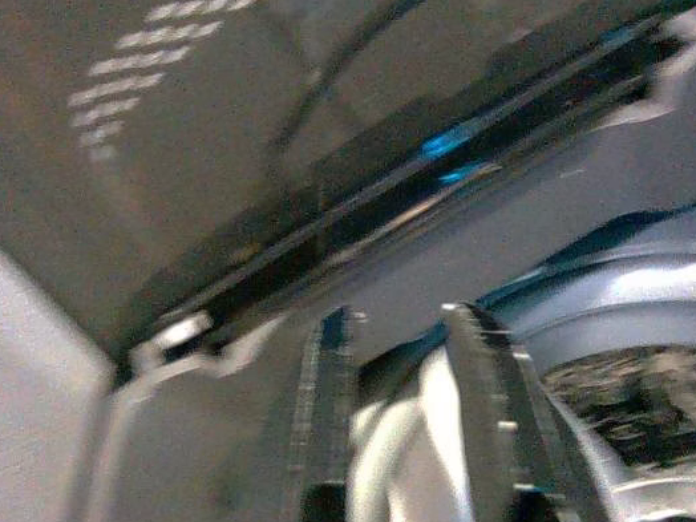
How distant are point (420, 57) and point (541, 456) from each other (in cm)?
25.4

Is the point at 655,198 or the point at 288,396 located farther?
the point at 655,198

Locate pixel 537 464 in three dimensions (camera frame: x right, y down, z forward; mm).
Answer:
(25, 27, 70)

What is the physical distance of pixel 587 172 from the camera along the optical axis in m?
0.31

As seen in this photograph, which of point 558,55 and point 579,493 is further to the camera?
point 558,55

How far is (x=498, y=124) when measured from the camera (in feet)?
0.99

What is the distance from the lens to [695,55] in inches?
10.70

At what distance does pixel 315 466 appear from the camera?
0.07m

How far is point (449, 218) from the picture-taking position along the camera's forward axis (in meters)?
0.32

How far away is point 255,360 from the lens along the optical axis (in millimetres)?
326

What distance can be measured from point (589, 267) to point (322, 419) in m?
0.34

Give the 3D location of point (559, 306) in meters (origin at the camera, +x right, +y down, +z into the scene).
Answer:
(0.149, 0.032, 0.375)

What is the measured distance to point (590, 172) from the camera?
31.3 cm

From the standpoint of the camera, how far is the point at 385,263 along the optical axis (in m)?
0.33

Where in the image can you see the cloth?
[403,465]

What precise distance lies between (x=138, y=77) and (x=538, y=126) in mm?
217

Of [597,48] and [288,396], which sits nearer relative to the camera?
[288,396]

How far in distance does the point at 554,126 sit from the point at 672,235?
0.12 metres
